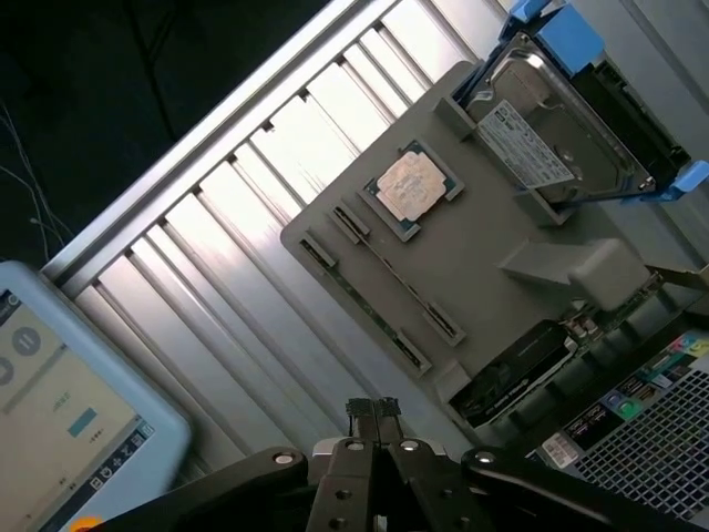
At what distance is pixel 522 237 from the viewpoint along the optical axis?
0.350 m

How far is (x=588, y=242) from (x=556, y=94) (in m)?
0.180

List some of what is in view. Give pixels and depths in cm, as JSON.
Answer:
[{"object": "ram stick", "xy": [393, 269], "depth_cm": 34.8}, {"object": "tablet", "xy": [67, 409], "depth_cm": 35.0}, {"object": "holder", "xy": [487, 277], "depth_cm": 35.3}]

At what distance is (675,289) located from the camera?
1.173 ft

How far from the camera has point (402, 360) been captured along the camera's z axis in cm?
33.7

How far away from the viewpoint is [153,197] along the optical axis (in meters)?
0.364

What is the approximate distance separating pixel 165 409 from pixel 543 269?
30.0 centimetres

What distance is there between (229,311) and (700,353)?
364mm

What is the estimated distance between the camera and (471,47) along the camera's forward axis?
34.5cm

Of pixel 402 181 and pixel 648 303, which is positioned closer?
pixel 402 181

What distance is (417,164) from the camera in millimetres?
335

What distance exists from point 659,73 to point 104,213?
466 mm

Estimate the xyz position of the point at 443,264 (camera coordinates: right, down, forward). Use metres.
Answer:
(0.073, -0.006, 0.353)

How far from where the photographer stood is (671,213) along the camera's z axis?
0.354m

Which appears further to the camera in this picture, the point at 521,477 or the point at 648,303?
the point at 648,303

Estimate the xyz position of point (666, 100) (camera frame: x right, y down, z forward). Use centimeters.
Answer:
(25.1, -13.7, 34.6)

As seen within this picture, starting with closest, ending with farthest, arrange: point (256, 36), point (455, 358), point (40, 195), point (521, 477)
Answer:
point (521, 477) < point (455, 358) < point (256, 36) < point (40, 195)

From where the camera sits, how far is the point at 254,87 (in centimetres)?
35.3
